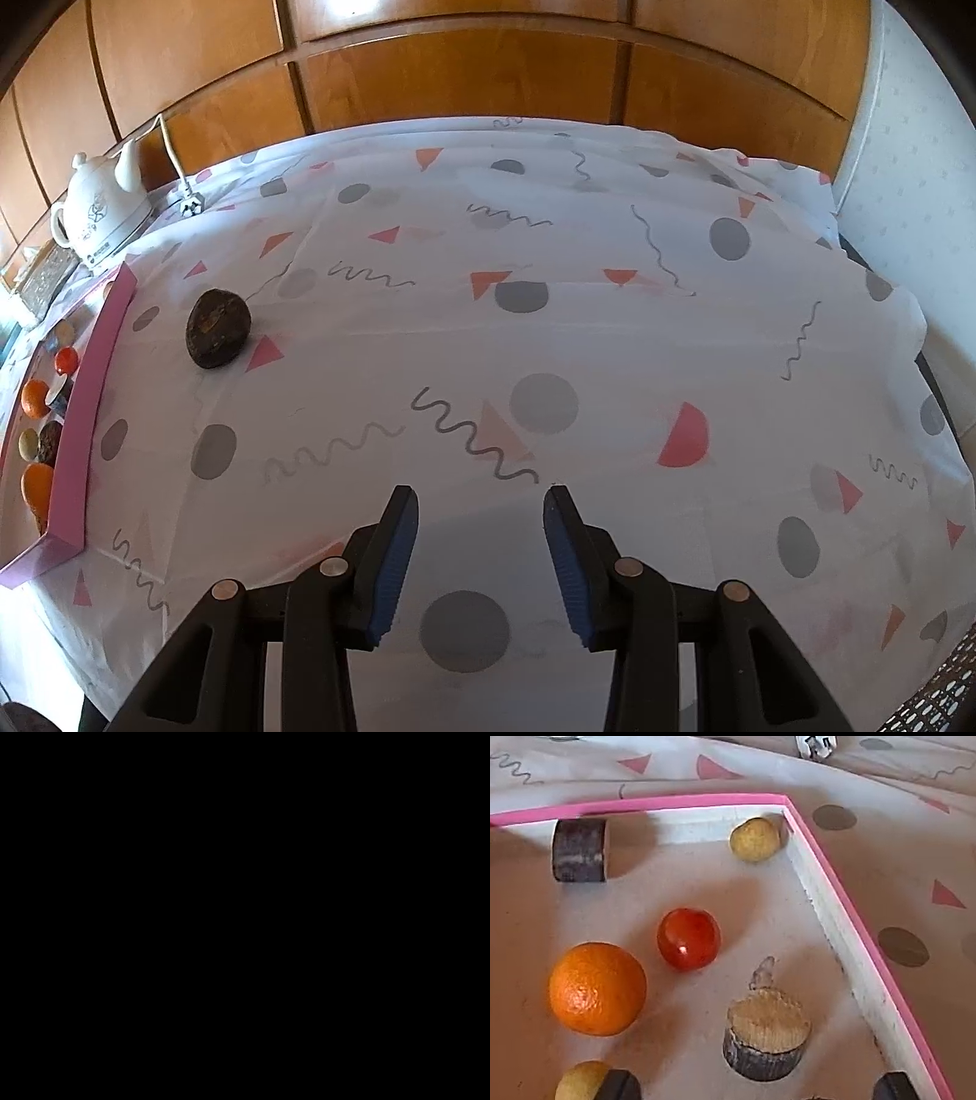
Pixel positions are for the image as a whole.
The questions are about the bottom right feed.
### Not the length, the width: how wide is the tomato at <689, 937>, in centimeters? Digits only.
2.9

